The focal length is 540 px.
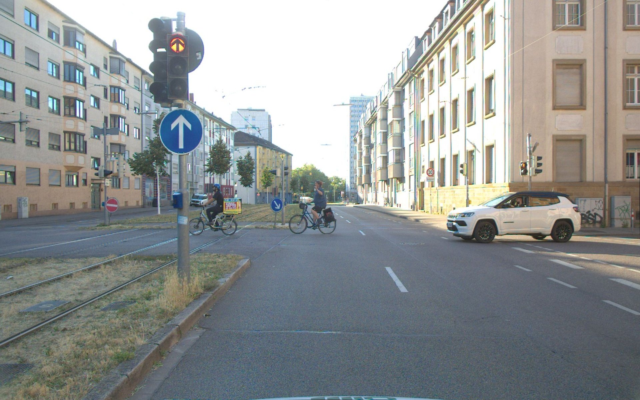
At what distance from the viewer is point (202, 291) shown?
24.6 ft

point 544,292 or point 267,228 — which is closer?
point 544,292

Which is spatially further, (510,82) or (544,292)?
(510,82)

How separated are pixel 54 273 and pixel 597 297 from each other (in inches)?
380

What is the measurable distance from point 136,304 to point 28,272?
4.92 m

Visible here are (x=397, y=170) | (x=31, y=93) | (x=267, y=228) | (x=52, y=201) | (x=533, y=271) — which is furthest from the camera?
(x=397, y=170)

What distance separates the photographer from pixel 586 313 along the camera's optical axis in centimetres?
726

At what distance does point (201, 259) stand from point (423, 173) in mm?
34565

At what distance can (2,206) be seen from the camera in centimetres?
3552

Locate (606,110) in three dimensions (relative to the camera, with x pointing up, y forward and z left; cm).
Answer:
(386, 2517, -1314)

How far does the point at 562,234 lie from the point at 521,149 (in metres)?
8.27

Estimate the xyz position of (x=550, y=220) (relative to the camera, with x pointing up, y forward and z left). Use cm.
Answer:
(-75, 1776, -743)

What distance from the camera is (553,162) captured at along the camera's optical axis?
995 inches

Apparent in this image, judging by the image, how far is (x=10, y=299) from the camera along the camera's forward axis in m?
7.64

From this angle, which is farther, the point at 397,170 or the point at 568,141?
the point at 397,170

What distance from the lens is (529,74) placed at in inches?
992

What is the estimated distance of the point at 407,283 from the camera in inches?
370

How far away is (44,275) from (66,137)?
38.9 meters

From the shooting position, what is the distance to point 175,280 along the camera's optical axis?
8532 millimetres

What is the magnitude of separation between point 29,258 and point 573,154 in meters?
23.0

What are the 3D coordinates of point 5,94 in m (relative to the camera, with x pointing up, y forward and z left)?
(6.61, 36.44, 21.68)

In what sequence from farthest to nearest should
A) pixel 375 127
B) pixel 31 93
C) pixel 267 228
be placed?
pixel 375 127 > pixel 31 93 > pixel 267 228

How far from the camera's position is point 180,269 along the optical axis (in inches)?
395
